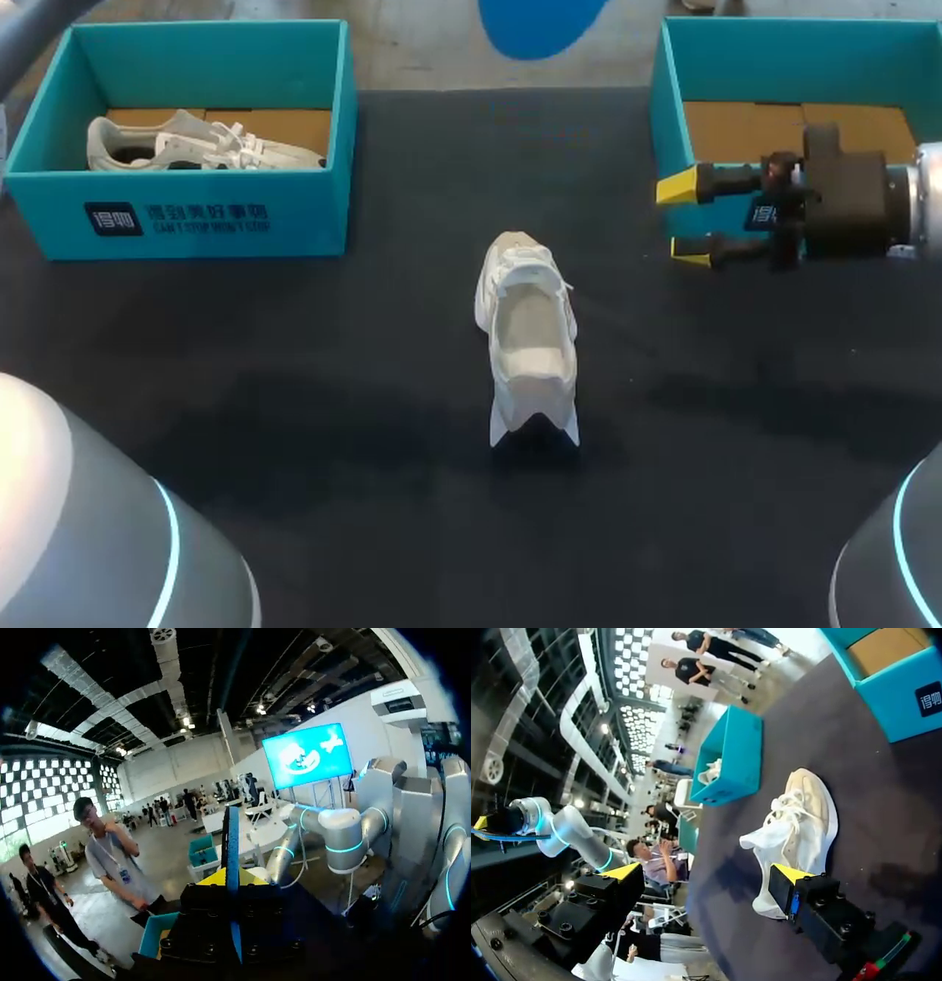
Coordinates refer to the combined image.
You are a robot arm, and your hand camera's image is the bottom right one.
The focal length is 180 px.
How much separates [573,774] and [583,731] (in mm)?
1464

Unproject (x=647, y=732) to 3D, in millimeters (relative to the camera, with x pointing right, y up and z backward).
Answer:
(-2428, 2951, -6527)

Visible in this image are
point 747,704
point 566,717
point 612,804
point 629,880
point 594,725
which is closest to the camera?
point 629,880

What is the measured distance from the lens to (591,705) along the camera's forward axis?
14.094 feet

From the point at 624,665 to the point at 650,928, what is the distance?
7566mm

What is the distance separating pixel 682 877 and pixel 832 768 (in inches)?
68.86

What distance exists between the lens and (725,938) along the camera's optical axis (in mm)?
470

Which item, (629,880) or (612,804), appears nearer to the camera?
(629,880)

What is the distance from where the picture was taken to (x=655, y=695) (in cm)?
530.3

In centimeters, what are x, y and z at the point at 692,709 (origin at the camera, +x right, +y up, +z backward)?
(-50.7, 347.7, -574.5)

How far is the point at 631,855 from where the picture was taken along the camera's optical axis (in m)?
1.74

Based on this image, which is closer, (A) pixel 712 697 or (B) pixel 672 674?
(B) pixel 672 674

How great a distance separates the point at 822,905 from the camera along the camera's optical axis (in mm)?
53

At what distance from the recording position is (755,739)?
1.841ft

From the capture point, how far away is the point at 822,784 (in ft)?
0.90

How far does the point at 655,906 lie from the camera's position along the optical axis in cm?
353.6

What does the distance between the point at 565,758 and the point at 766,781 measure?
6.14 metres
